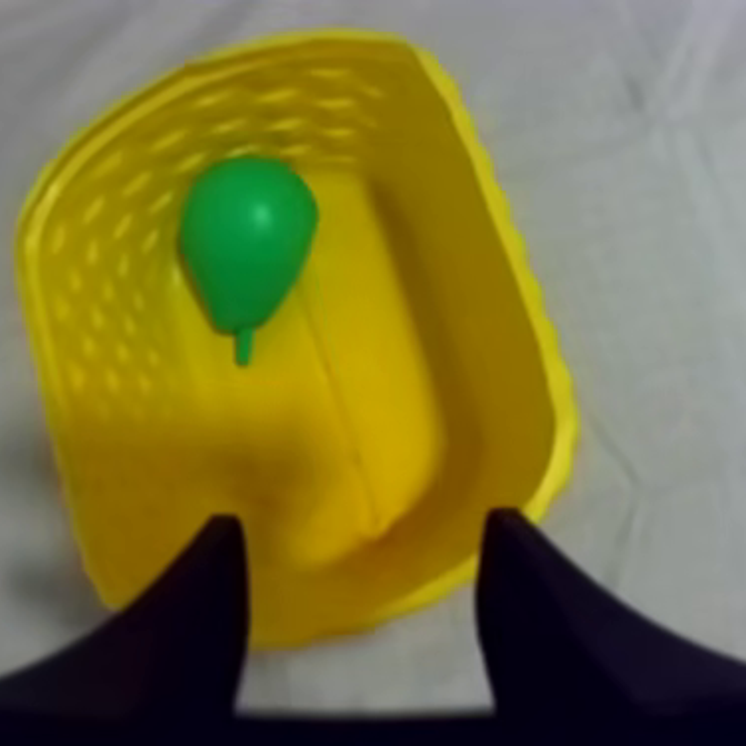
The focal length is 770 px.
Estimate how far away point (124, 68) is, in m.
0.45
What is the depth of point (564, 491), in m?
0.36
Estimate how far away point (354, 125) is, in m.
0.36
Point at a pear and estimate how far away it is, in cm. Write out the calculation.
Position in the image: (247, 235)
Edge pixels: (203, 304), (284, 163)
Size in pixels = sqrt((284 - 203)**2 + (304 - 163)**2) = 163 px
Real size ~ 8.0 cm
Depth = focal length * real size / size in pixels = 770 * 8.0 / 163 = 37.8 cm
